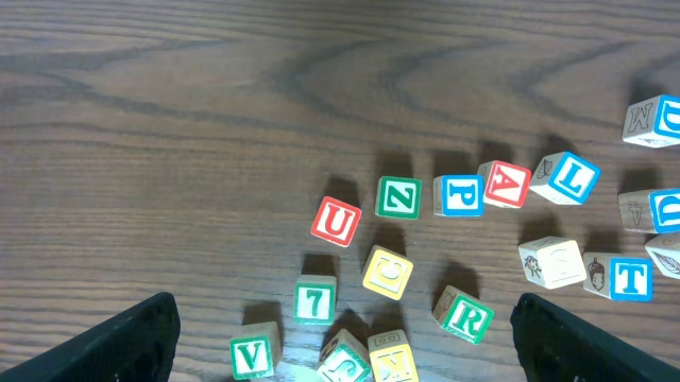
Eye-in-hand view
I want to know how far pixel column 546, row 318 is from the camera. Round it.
Around 8 cm.

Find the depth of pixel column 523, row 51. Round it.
It's about 29 cm away.

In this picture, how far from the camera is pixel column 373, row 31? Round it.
Estimated at 29 cm.

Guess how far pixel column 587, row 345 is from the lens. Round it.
It's roughly 7 cm from the lens.

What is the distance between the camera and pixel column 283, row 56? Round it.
29 cm or so.

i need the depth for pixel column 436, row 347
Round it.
Roughly 28 cm.

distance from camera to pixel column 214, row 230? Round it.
Looks like 29 cm.

